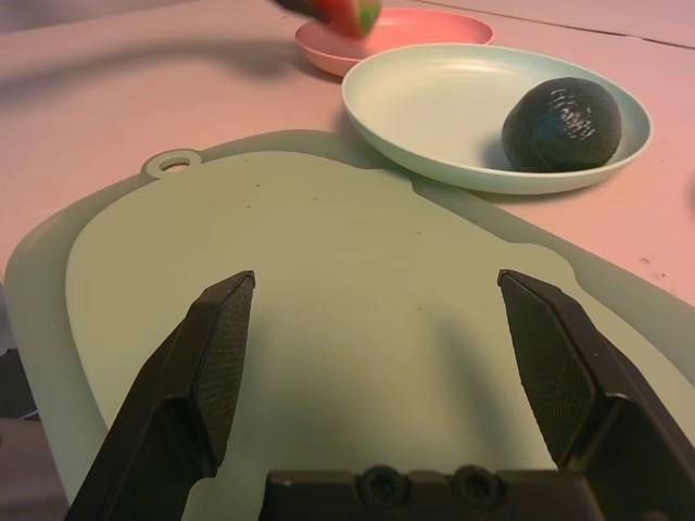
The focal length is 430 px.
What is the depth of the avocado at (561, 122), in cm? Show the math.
True size ≈ 4.6 cm
Edges: (561, 78), (561, 172)
Size in pixels = 172 - 78 = 94 px
Depth = focal length * true size / size in pixels = 430 * 4.6 / 94 = 21.0 cm
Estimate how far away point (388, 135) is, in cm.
27.6
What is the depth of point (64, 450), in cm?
13.2
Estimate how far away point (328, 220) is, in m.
0.215
